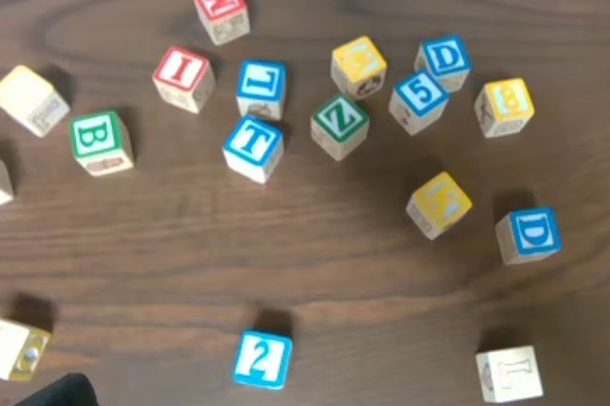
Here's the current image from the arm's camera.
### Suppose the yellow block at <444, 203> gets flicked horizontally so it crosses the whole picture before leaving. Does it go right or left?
Left.

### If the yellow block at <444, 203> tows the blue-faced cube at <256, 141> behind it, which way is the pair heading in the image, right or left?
Right.

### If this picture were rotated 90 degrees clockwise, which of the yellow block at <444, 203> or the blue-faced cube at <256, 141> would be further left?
The yellow block.

